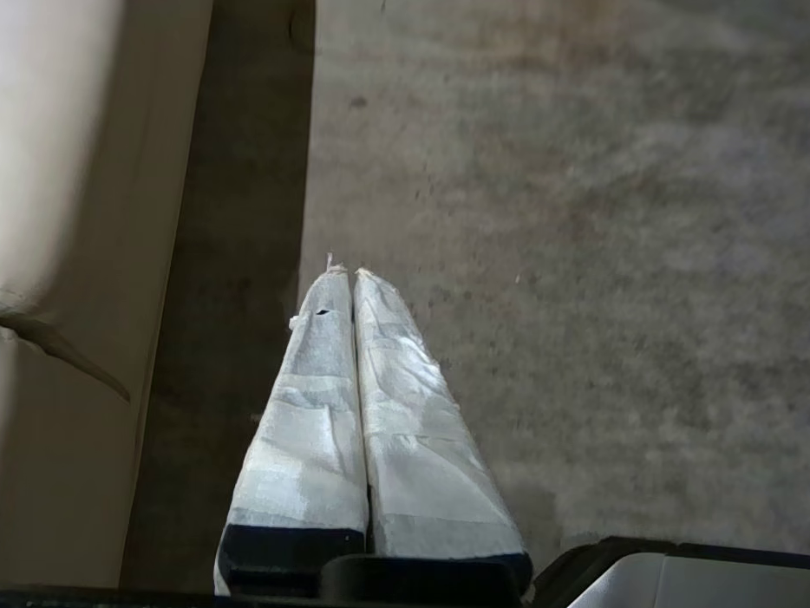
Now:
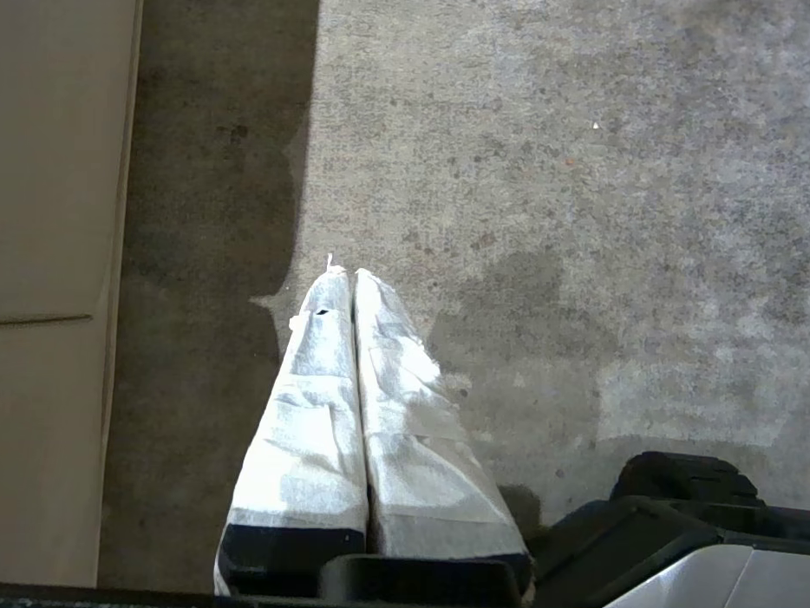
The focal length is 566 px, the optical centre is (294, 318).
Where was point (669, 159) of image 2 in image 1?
[577, 302]
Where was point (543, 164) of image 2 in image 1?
[481, 307]
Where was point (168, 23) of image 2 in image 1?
[192, 210]
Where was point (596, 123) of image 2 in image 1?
[517, 278]
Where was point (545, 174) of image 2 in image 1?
[484, 315]
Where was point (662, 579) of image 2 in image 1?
[598, 587]
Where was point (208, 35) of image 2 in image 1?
[222, 218]
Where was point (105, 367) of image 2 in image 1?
[136, 446]
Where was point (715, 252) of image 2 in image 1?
[627, 373]
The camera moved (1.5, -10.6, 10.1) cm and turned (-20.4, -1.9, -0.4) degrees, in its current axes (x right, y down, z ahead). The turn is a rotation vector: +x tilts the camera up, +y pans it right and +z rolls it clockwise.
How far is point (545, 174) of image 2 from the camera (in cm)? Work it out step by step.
Same point in image 1: (484, 315)
Lens distortion: small
With the camera's turn undone = (484, 315) rotated by (20.4, 1.9, 0.4) degrees = (520, 104)
Shift in y = 104 - 174 = -70 px
Pixels from centre = 104 - 318 = -214 px
Depth = (focal length * move down - pixels from centre * move ahead) / shift = (566 * (-10.6) - (-214) * 10.1) / (-70) = (-5999.6 - (-2161.4)) / (-70) = -3838.2 / (-70) = 54.8 cm
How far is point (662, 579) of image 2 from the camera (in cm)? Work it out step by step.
Same point in image 1: (598, 587)
Lens distortion: small
With the camera's turn undone = (598, 587) rotated by (20.4, 1.9, 0.4) degrees = (591, 372)
Shift in y = 372 - 579 = -207 px
Pixels from centre = 372 - 318 = 54 px
Depth = (focal length * move down - pixels from centre * move ahead) / shift = (566 * (-10.6) - 54 * 10.1) / (-207) = (-5999.6 - 545.4) / (-207) = -6545 / (-207) = 31.6 cm
